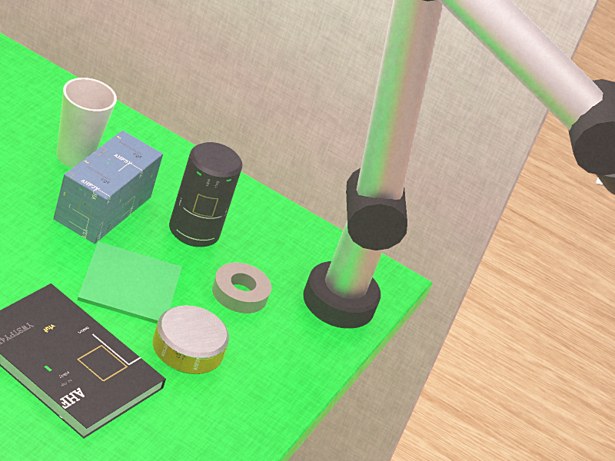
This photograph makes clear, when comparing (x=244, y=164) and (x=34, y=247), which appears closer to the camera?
(x=34, y=247)

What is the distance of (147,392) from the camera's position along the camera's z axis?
75.88 inches

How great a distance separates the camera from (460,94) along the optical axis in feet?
7.61

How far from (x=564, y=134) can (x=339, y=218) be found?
1.38 m

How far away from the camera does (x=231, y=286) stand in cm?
208.5

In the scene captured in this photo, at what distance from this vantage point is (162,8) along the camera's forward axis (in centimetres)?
249.1

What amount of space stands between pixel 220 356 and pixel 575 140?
0.48 m

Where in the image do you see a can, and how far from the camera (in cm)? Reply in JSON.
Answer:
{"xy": [205, 194], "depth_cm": 209.5}

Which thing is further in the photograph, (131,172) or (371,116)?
(131,172)

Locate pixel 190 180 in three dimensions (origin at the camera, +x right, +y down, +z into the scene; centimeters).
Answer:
(-14.2, -6.0, 209.7)

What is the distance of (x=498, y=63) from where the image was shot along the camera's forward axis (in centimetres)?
227.0

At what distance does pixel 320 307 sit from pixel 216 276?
0.435ft

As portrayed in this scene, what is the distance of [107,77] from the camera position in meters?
2.60

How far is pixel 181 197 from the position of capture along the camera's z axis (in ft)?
6.96

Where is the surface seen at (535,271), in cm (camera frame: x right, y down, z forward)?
(44.5, 8.0, 337.3)

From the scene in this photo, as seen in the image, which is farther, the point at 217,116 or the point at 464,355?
the point at 464,355

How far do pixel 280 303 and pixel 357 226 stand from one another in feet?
0.54

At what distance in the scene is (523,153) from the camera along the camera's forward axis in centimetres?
231.5
